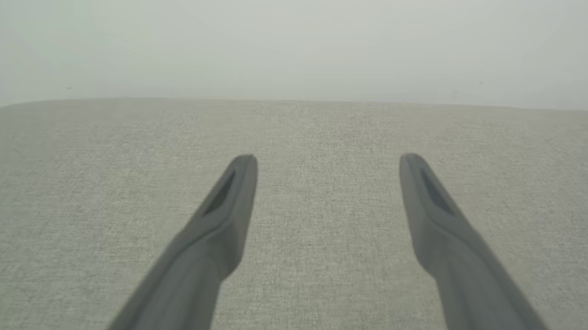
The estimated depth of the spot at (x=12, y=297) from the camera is 0.23 meters.
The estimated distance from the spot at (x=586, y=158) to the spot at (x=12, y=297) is 0.46 meters.
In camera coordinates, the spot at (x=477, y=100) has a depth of 0.60 meters.
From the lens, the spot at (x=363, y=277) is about 0.22 meters away.
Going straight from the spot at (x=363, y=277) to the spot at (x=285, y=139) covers 0.17 meters.
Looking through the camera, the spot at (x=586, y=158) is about 0.32 meters away.
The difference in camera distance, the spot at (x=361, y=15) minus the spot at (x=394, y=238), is 0.28 meters.
